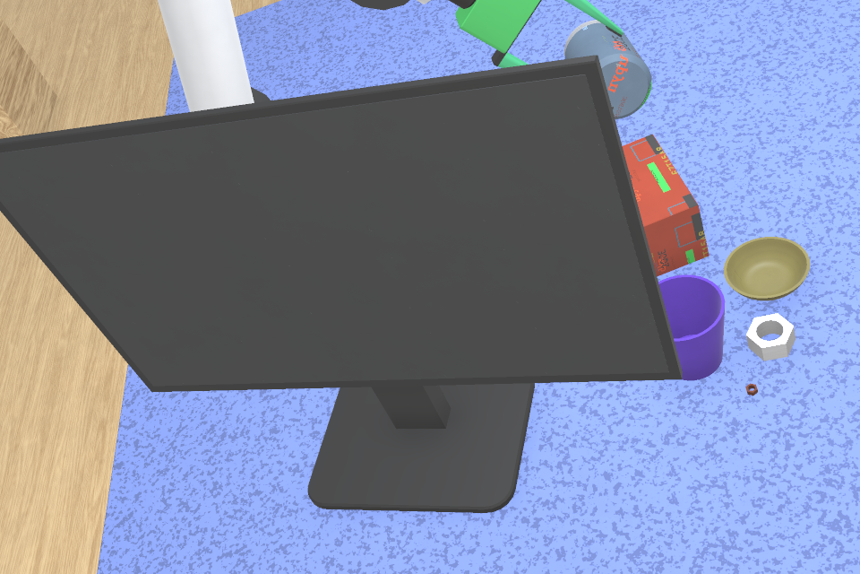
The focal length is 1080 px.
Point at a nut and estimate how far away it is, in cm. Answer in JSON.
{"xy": [769, 327], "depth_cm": 104.5}
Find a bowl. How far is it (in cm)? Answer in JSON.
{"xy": [767, 268], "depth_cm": 110.2}
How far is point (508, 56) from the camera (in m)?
1.197
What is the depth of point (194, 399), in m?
1.254
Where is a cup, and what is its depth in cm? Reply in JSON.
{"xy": [692, 317], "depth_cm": 106.3}
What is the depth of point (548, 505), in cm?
100.4
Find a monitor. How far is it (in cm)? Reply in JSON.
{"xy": [365, 263], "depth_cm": 90.4}
